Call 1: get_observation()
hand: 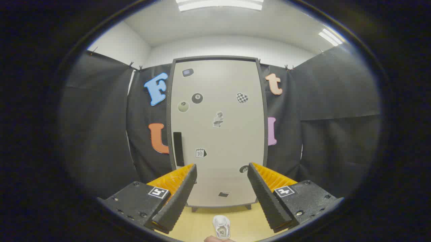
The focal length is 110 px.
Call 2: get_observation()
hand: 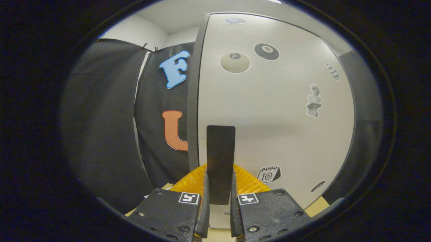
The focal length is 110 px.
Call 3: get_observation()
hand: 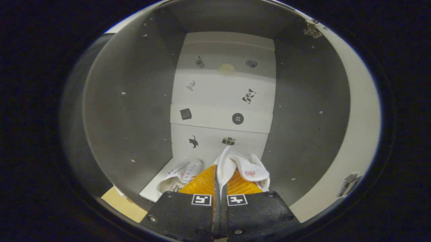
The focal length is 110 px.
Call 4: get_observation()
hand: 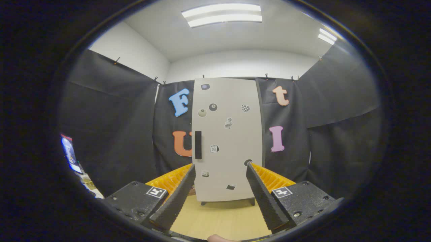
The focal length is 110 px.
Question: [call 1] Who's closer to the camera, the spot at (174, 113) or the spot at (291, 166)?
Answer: the spot at (174, 113)

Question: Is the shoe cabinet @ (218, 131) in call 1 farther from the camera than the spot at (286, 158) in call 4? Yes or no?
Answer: no

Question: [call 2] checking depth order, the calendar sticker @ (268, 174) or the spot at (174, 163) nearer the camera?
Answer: the calendar sticker @ (268, 174)

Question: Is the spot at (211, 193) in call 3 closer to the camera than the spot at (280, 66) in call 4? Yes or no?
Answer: yes

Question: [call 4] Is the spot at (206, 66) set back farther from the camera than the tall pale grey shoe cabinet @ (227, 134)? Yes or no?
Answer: yes

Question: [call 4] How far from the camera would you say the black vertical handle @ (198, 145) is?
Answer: 53.8 cm

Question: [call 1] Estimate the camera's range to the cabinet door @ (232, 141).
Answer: 38.9 cm

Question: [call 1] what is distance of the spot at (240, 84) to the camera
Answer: 38.8 cm

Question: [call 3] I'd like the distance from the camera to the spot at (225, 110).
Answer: 34.5 cm

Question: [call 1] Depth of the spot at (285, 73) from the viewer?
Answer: 94.5 cm

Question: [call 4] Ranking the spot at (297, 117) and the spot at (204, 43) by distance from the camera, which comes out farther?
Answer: the spot at (204, 43)

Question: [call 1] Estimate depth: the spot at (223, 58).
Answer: 39.4 cm

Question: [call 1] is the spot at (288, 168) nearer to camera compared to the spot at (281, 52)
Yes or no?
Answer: yes

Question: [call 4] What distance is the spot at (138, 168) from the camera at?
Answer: 82.8 cm

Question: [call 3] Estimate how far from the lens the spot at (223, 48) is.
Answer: 29.7 cm

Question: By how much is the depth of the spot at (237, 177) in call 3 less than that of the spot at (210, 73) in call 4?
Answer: 162.3 cm

